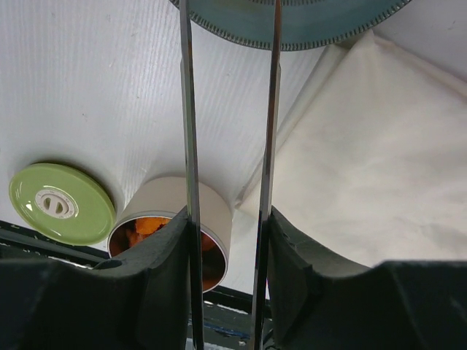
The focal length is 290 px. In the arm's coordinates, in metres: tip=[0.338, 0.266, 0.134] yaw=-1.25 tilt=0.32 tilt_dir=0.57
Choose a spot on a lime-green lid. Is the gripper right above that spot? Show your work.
Lime-green lid: pixel (62, 203)
Going straight down, the gripper lands at: (242, 120)
Error right in the picture ≈ -0.196 m
Error up in the picture ≈ -0.101 m
Picture right, in the arm's axes = (cos(yaw), sin(yaw)) = (cos(-1.25), sin(-1.25)) = (0.315, -0.949)
Picture up, in the arm's axes = (-sin(yaw), cos(yaw)) = (0.949, 0.315)
Move = error right × picture right + error up × picture up = -0.196 × (0.315, -0.949) + (-0.101) × (0.949, 0.315) = (-0.158, 0.154) m
New position = tip + move = (0.338, 0.266) + (-0.158, 0.154) = (0.180, 0.420) m
Distance to move = √((-0.158)² + 0.154²) = 0.221 m
Lined up (within 0.02 m)? 0.221 ≥ 0.02, so no
